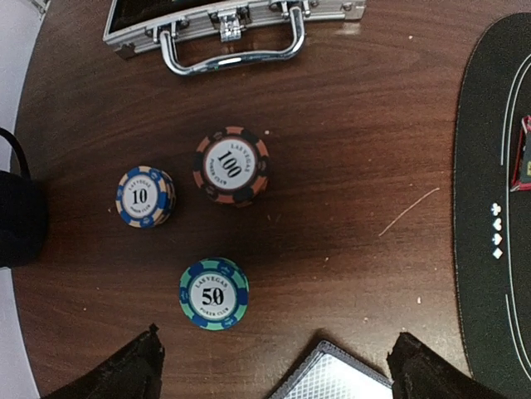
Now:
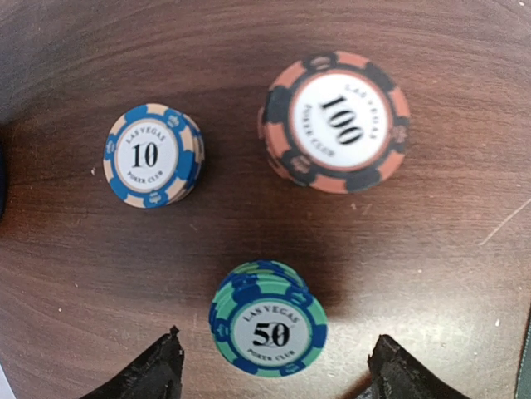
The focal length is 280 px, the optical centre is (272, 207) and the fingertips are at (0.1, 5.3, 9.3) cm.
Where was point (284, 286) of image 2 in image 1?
[216, 263]
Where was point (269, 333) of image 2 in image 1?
[211, 295]
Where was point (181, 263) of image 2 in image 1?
[166, 264]
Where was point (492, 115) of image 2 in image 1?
[376, 136]
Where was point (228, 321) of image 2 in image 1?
[187, 288]
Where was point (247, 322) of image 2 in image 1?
[198, 289]
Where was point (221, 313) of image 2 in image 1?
[182, 284]
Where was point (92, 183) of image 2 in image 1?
[109, 217]
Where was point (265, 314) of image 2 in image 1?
[207, 282]
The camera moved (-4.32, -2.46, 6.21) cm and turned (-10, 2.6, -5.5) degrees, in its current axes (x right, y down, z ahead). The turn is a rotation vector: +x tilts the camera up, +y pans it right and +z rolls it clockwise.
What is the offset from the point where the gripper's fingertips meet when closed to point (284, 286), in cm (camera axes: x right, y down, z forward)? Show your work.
Same point in image 1: (216, 263)
Lens distortion: small
With the camera's turn undone = (216, 263) rotated by (10, -2.6, 5.5) degrees = (201, 208)
Disparity in x = 201 - 284 = -83 px
Pixels from centre = 201 - 272 = -71 px
Depth = (focal length * move right - pixels from centre * move ahead) / disparity = (280 * (-4.32) - (-71) * 6.21) / (-83) = (-1209.6 - (-440.91)) / (-83) = -768.69 / (-83) = 9.3 cm
Right of the camera = (x - centre x) * depth / focal length = (284 - 272) * 9.3 / 280 = 0.4 cm
Down from the camera = (y - centre y) * depth / focal length = (286 - 207) * 9.3 / 280 = 2.6 cm
From the fingertips = (right, down, depth) - fingertips = (0.4, 2.6, 9.3) - (0.1, 5.3, 9.3) = (0.3, -2.7, 0.0) cm
Would the fingertips close on that exact spot? no
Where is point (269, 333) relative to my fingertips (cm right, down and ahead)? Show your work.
Same point in image 1: (211, 295)
Lens distortion: small
With the camera's turn undone = (211, 295) rotated by (10, -2.6, 5.5) degrees = (194, 238)
Disparity in y = 238 - 333 = -95 px
Pixels from centre = 238 - 207 = 31 px
Depth = (focal length * move down - pixels from centre * move ahead) / disparity = (280 * (-2.46) - 31 * 6.21) / (-95) = (-688.8 - 192.51) / (-95) = -881.31 / (-95) = 9.3 cm
Right of the camera: about -0.1 cm
Down from the camera: about 4.5 cm
From the fingertips = (right, down, depth) - fingertips = (-0.1, 4.5, 9.3) - (0.1, 5.3, 9.3) = (-0.2, -0.8, 0.0) cm
Would the fingertips close on that exact spot? yes
